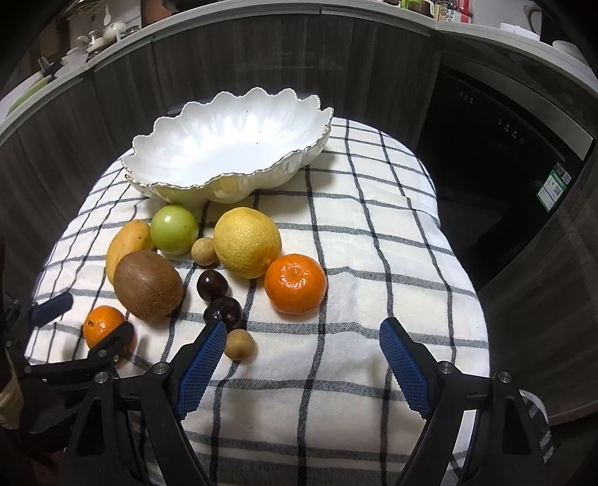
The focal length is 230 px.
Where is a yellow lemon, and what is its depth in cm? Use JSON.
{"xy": [247, 243], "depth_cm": 16.4}
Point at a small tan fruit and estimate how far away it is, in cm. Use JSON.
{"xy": [239, 348], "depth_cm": 14.5}
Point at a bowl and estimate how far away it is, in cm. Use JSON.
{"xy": [227, 147], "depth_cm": 31.7}
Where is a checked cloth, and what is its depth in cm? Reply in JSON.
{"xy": [316, 411], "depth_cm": 13.6}
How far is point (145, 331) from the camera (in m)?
0.16
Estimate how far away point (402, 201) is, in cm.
26.0
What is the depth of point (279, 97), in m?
0.32
